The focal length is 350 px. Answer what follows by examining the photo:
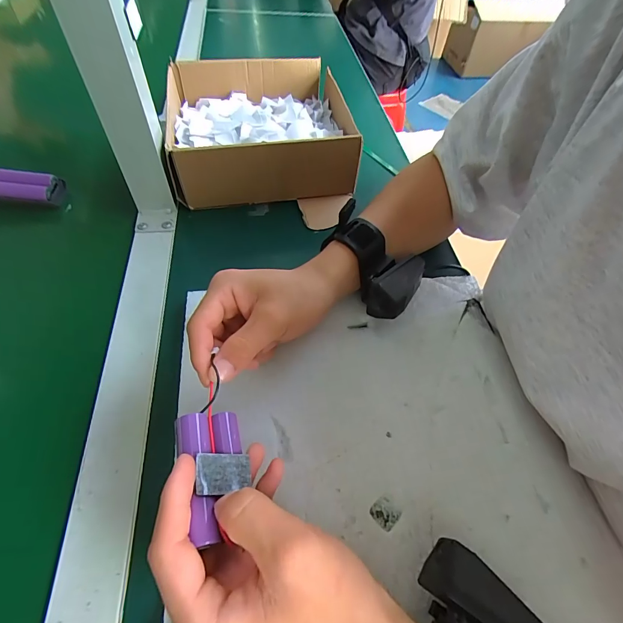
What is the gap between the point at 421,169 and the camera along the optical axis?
0.355m

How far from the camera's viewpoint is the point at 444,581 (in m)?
0.184

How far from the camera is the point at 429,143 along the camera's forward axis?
4.291ft

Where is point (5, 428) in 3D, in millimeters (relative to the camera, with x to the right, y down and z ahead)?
(-468, 179, 541)

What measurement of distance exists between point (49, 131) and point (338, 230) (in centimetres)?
165.1

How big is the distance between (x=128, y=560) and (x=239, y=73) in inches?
21.27

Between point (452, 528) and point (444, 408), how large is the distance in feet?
0.259

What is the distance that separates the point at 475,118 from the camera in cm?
29.7

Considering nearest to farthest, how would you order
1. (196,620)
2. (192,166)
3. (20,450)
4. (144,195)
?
(196,620), (192,166), (144,195), (20,450)

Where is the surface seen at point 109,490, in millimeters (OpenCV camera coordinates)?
(-135, 119, 236)

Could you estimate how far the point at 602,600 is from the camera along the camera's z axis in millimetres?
209

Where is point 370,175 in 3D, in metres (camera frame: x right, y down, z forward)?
(0.076, -0.176, 0.457)

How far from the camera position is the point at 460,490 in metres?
0.241

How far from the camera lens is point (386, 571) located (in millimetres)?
212

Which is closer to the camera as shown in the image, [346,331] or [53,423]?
[346,331]

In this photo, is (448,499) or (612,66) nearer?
(612,66)

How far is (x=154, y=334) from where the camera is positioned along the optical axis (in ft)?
0.997

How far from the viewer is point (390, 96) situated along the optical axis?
1.299 m

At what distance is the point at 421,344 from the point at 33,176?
44.3 cm

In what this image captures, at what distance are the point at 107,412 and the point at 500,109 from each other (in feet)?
1.233

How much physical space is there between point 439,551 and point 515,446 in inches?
4.06

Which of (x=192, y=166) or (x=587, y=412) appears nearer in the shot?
(x=587, y=412)

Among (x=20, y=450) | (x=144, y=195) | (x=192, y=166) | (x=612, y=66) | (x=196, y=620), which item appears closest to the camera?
(x=196, y=620)
